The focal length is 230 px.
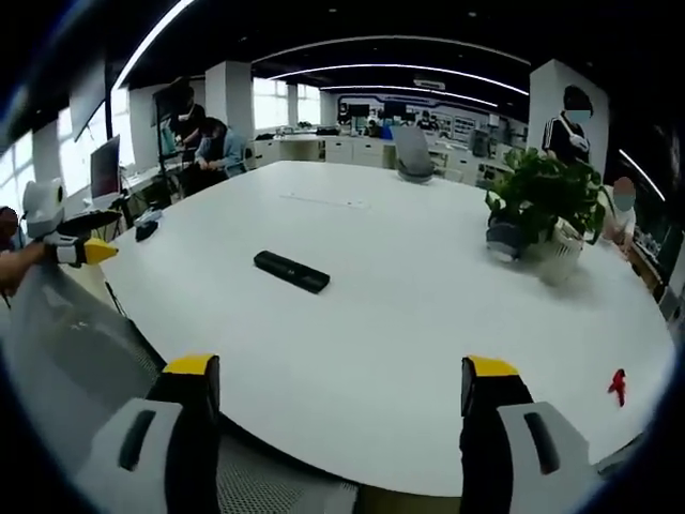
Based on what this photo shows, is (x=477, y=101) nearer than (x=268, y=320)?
No

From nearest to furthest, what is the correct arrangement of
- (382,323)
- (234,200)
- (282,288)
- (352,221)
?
1. (382,323)
2. (282,288)
3. (352,221)
4. (234,200)

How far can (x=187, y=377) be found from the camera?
72 millimetres

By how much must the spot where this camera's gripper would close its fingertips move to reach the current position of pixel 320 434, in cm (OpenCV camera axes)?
(-3.1, 11.8, 4.4)

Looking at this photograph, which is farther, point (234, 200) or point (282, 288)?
point (234, 200)

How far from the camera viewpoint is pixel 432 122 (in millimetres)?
4268

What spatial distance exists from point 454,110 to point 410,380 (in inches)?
232.63

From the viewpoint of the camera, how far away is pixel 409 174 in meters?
0.892

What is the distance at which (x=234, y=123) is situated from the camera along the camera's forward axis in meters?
3.443

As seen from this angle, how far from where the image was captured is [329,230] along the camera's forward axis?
512mm

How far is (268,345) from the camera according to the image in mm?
260

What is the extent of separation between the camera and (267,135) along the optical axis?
10.439 feet

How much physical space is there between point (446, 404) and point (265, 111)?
572.7 centimetres

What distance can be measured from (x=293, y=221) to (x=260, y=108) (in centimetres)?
513.8

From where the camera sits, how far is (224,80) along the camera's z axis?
9.026 feet

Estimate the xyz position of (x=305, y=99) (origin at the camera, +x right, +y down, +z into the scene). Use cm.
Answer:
(-93.9, -426.7, 493.5)

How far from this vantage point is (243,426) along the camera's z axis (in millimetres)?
169

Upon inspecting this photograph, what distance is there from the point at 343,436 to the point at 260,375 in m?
0.116

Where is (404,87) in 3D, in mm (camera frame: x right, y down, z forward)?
(1539, -4131, 4165)

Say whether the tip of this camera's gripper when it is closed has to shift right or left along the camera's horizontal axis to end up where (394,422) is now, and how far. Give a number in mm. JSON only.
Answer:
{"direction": "right", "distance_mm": 44}

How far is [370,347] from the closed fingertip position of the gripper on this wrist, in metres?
0.148

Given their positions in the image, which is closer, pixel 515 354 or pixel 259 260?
pixel 515 354

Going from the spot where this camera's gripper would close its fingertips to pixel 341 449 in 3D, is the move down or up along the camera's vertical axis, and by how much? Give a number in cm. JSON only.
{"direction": "down", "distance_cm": 12.7}

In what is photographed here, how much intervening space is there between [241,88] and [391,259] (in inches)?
187.03

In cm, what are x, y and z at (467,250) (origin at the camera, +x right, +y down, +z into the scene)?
(28.4, -1.7, 45.0)

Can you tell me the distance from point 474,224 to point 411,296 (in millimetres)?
394

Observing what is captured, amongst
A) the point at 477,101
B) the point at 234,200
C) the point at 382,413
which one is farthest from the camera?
the point at 477,101
